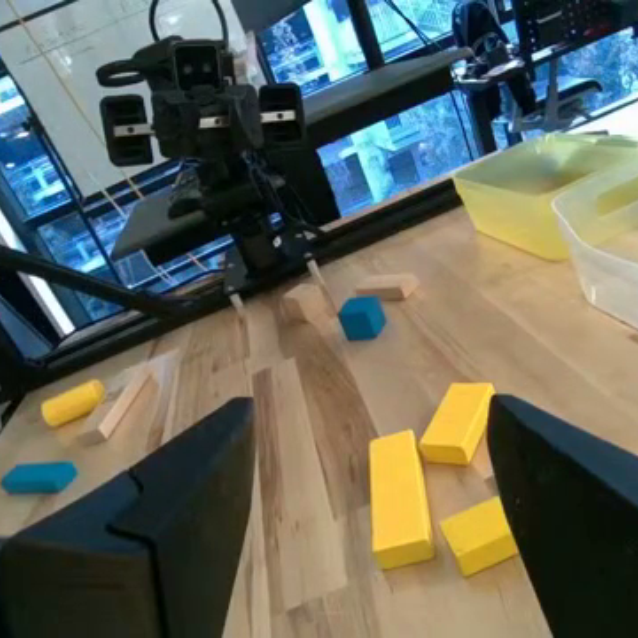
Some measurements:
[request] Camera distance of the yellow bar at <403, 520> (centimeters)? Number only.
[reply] 30.0
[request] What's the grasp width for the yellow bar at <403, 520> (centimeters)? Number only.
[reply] 3.0
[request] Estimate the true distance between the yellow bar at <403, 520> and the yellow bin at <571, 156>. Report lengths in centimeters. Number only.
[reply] 50.5
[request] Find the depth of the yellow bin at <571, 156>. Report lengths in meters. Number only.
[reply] 0.641
